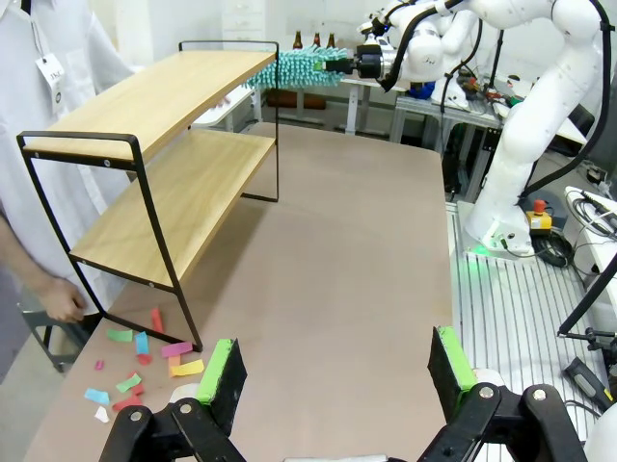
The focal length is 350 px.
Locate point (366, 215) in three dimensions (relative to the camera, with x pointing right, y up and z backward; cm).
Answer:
(11.8, 4.9, -77.6)

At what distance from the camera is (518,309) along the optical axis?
76.9 centimetres

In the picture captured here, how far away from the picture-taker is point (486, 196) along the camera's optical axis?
86.9 cm

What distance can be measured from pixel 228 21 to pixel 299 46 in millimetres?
469

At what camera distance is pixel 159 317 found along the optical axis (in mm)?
551

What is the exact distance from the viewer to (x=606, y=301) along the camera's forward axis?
71.5 cm

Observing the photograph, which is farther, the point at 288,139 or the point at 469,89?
the point at 469,89

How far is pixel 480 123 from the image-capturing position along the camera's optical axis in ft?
5.667

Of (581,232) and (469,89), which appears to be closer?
(581,232)

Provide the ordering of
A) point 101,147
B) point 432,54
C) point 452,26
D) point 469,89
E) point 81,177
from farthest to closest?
1. point 469,89
2. point 452,26
3. point 432,54
4. point 81,177
5. point 101,147

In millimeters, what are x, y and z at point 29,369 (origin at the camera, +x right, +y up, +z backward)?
(-1369, -636, -1193)

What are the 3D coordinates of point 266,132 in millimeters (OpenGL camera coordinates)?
(-147, 326, -1051)

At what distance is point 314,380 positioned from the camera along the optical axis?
1.610ft

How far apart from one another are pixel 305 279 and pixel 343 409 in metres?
0.251

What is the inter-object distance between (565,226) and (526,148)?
0.549 m

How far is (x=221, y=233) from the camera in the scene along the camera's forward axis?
711 millimetres

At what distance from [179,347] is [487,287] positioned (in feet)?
2.395

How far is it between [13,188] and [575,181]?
152.07 inches

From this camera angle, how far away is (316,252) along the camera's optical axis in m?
0.684

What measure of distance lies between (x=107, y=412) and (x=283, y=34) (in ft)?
7.874

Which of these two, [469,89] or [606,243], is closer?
[606,243]

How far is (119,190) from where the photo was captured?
0.691 meters

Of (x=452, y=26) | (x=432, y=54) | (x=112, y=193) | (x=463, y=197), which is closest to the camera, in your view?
(x=112, y=193)
